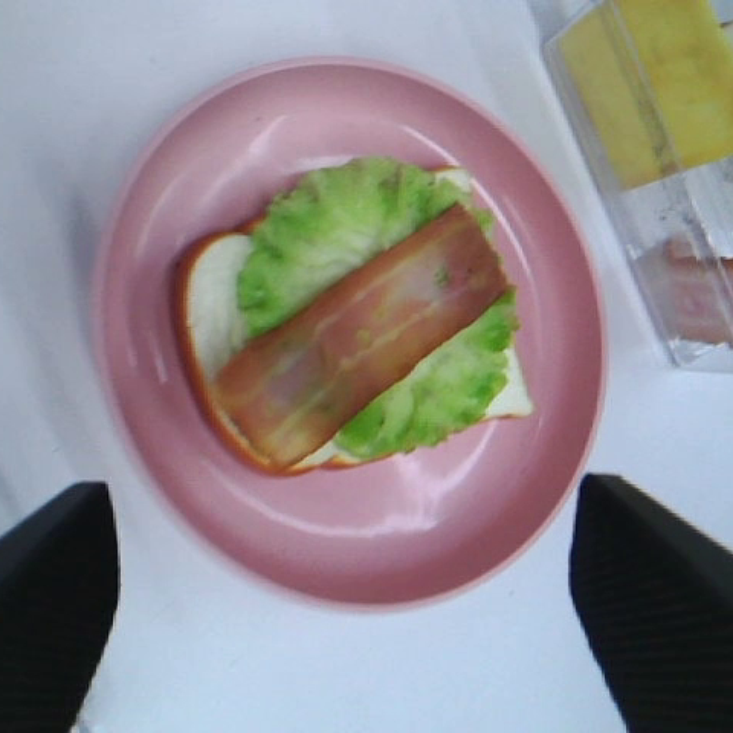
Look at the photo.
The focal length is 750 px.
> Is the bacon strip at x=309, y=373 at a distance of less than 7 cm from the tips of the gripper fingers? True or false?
false
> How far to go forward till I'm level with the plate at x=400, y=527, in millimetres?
154 mm
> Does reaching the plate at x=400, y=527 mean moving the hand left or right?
right
